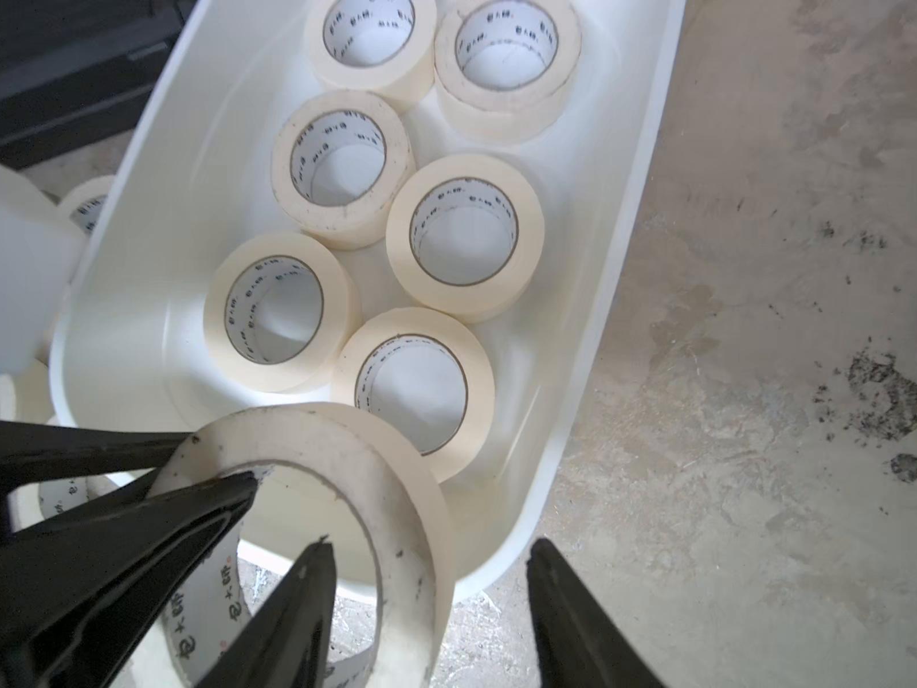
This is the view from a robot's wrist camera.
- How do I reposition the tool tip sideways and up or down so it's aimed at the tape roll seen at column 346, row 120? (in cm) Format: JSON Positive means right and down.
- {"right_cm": -7.0, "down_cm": -9.9}
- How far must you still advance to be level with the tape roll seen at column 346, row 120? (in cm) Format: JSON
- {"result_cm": 30.5}
